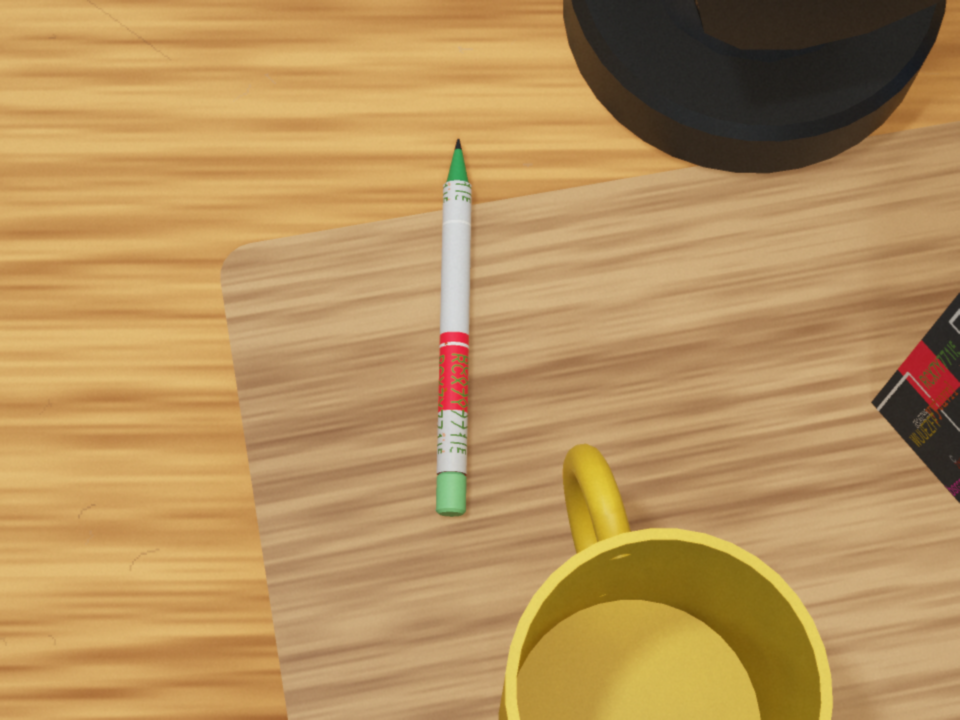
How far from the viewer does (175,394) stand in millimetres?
596

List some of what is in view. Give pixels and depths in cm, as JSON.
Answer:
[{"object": "mug", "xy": [659, 625], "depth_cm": 56.8}]

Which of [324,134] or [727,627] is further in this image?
[324,134]

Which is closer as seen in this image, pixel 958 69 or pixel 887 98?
pixel 887 98

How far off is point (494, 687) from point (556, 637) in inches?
1.01

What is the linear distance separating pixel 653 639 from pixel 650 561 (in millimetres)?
69

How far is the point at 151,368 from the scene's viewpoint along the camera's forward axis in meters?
0.599

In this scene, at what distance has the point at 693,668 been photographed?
0.564 metres

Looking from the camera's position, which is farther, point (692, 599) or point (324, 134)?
point (324, 134)

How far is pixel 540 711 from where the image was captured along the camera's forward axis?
0.560 m

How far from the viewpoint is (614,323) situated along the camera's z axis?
1.978ft

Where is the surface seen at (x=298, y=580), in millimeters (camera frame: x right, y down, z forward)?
(-59, 72, 576)

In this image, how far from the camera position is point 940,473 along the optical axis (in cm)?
58.2

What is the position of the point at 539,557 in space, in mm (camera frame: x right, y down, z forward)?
(20, 65, 579)

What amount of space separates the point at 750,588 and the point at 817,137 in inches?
6.88

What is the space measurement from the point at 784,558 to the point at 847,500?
2.9 centimetres

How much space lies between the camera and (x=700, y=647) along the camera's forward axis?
0.566 meters

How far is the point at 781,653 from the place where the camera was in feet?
1.663
